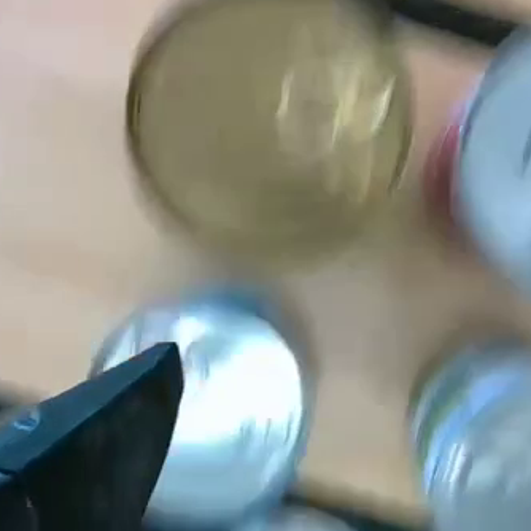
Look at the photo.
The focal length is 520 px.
Assuming the silver-lidded tuna tin at (239, 442) does not move, does the gripper need to slide leftward to line up with it? (Y/N)
Y.
Is the gold-lidded tin at (271, 93) located right or left of the gripper in the camera view?
left
Vertical direction only, in the image: which way is the silver-lidded tuna tin at (239, 442) from the gold-lidded tin at (271, 93), up or down?
down
